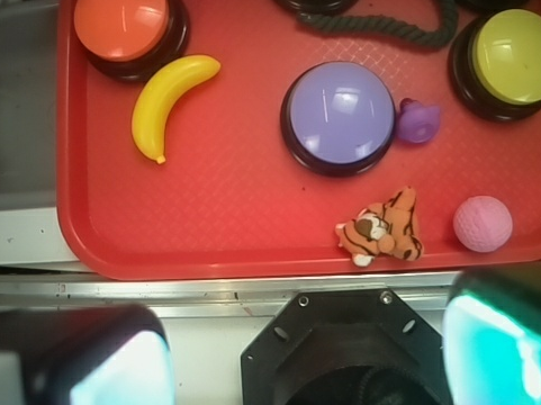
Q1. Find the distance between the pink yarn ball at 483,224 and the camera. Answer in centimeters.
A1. About 28.4 centimeters.

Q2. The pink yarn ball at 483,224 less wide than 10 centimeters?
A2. yep

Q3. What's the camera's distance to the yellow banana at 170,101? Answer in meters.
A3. Roughly 0.305 meters.

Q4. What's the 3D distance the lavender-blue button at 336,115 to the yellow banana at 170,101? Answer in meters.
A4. They're about 0.139 meters apart.

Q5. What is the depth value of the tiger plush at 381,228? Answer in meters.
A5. That's 0.288 meters.

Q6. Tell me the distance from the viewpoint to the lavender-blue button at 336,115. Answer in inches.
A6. It's about 11.1 inches away.

